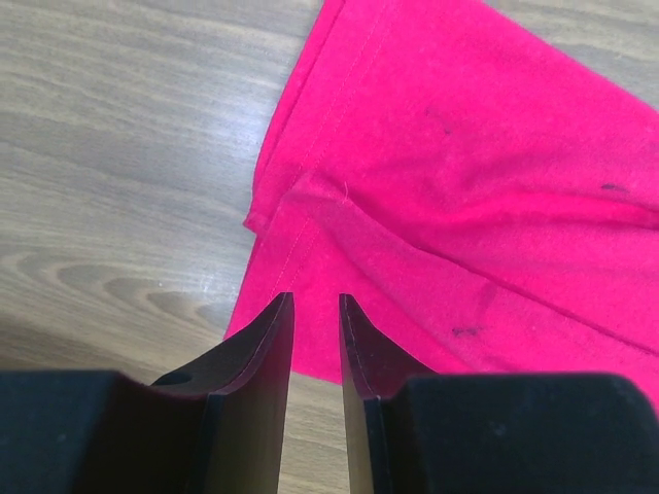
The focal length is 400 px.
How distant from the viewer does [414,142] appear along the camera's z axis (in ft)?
0.632

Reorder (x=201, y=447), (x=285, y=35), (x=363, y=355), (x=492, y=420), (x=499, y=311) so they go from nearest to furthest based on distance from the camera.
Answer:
1. (x=492, y=420)
2. (x=201, y=447)
3. (x=363, y=355)
4. (x=285, y=35)
5. (x=499, y=311)

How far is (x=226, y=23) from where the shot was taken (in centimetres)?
18.3

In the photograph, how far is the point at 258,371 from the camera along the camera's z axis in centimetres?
8.1

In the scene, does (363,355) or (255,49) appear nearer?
(363,355)

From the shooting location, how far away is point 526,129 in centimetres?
18.9

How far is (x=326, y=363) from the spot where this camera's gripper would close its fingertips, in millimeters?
82

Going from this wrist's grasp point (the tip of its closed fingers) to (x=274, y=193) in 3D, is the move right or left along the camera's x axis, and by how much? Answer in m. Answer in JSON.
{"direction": "left", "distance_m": 0.022}

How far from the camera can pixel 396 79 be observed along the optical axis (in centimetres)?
18.6

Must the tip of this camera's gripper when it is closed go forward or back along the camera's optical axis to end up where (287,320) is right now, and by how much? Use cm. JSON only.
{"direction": "back", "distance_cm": 2.2}

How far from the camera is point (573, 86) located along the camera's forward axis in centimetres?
18.3

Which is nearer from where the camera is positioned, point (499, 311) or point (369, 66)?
point (369, 66)

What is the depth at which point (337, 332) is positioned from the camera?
21.6 centimetres

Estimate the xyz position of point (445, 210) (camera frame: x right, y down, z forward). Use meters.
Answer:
(0.056, -0.021, 0.199)

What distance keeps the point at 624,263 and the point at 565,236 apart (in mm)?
36

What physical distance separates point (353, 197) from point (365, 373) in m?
0.132

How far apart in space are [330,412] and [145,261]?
0.132 metres

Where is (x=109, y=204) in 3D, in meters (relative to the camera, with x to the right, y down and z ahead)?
(-0.114, -0.024, 0.205)

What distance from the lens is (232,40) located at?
0.185m

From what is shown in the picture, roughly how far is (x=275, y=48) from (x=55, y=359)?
0.208 metres

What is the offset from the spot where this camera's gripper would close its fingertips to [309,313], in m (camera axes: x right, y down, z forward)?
(-0.006, 0.014, 0.065)

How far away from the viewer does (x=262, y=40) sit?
0.604 feet

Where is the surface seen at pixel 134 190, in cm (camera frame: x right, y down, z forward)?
(-10.0, -3.1, 20.3)

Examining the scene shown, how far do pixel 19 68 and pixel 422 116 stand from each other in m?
0.193

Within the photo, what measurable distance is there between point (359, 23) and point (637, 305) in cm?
19.8

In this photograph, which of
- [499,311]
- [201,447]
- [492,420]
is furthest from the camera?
[499,311]

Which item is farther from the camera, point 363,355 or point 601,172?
point 601,172
